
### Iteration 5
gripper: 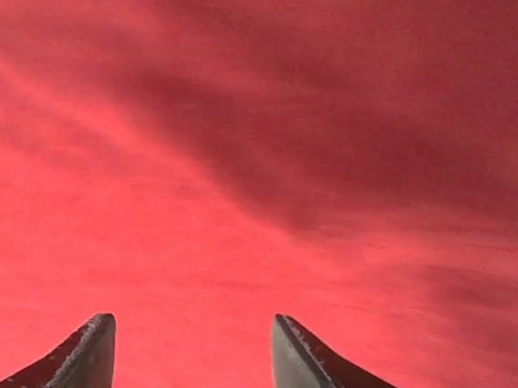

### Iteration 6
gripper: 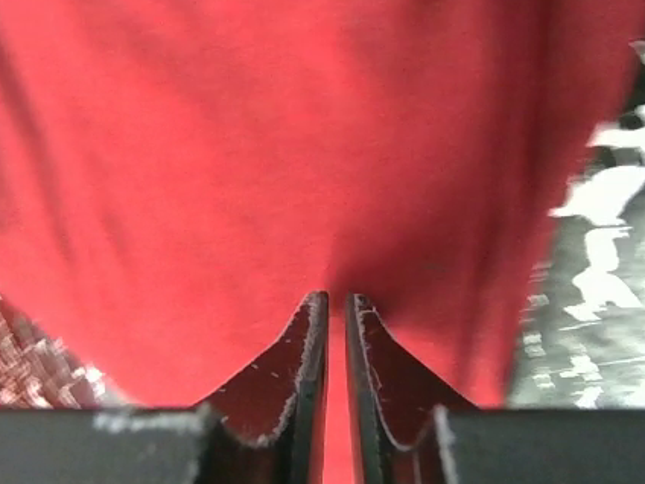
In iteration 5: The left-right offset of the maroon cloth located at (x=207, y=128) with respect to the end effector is 0.5cm right.
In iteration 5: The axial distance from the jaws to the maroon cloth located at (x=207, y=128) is 6.4cm.
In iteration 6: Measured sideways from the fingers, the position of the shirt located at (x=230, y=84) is 2.8cm left.
